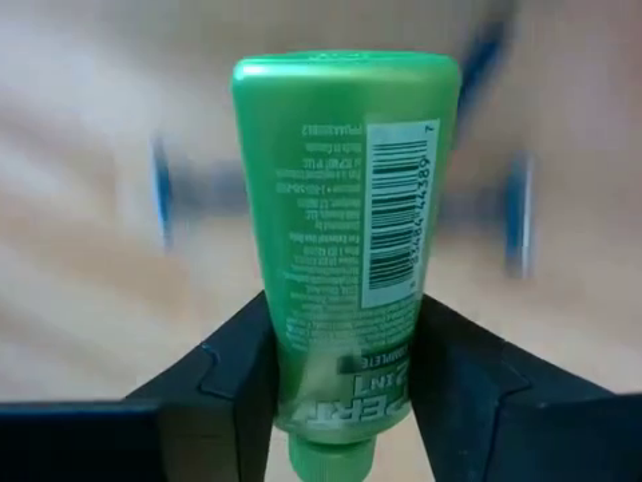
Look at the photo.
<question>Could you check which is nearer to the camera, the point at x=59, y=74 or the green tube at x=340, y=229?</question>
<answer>the green tube at x=340, y=229</answer>
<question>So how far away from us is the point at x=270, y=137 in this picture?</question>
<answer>62 mm</answer>
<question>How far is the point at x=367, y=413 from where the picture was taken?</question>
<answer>83 mm</answer>
